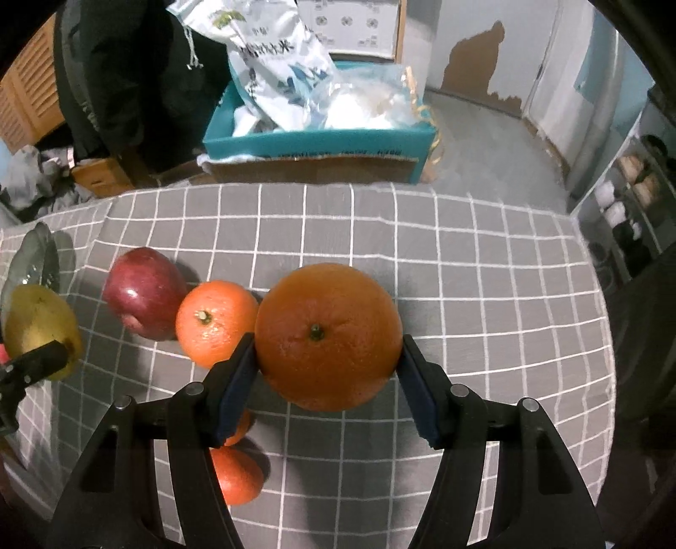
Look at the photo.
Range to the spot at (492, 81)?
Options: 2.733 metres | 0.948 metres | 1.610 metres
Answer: 0.948 metres
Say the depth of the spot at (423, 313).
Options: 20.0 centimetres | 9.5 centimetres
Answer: 20.0 centimetres
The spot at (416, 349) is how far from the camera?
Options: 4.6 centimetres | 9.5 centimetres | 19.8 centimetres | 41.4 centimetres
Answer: 9.5 centimetres
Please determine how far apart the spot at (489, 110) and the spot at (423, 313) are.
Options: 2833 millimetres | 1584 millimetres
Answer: 1584 millimetres
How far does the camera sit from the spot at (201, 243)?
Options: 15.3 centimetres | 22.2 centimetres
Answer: 22.2 centimetres
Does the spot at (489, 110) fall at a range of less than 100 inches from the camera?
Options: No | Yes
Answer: Yes
